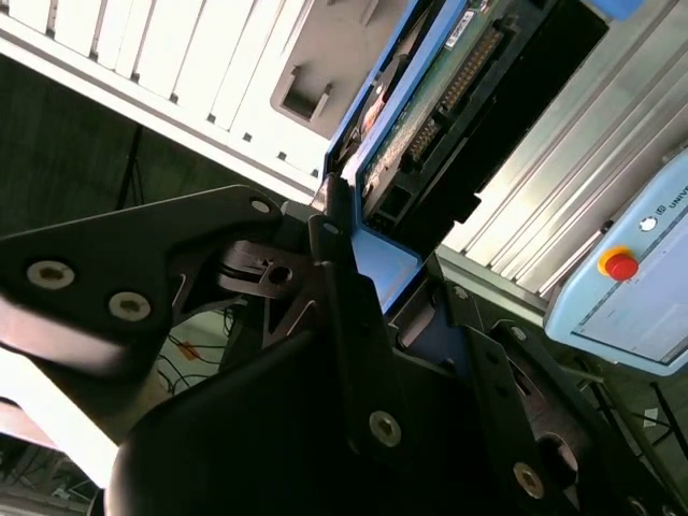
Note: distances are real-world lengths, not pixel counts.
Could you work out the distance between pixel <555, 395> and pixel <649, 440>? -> roughly 215.3 centimetres
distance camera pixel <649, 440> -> Its depth is about 173.1 centimetres.
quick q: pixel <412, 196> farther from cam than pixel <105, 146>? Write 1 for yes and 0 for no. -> 0
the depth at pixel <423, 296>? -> Maybe 13.1 centimetres.
